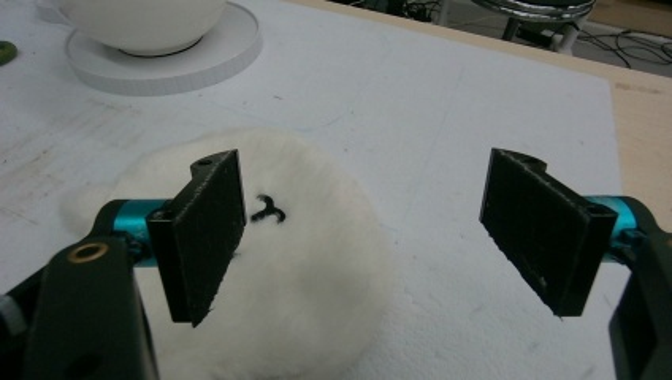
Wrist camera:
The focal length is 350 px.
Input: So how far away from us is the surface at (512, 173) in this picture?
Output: around 9.6 cm
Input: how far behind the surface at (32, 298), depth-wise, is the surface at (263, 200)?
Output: around 13.8 cm
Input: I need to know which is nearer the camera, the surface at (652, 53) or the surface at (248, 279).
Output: the surface at (248, 279)
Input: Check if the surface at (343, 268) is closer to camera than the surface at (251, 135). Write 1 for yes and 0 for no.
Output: 1
